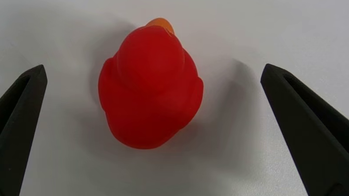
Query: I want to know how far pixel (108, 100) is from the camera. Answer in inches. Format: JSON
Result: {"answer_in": 4.7}
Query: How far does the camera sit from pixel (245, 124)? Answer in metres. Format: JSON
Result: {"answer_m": 0.141}
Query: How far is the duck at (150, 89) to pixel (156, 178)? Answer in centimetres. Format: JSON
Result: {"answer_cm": 5.0}
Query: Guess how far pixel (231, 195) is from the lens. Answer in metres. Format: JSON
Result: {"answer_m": 0.137}
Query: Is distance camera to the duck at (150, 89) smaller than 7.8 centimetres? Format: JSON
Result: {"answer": false}
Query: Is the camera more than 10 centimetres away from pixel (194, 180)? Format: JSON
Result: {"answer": true}
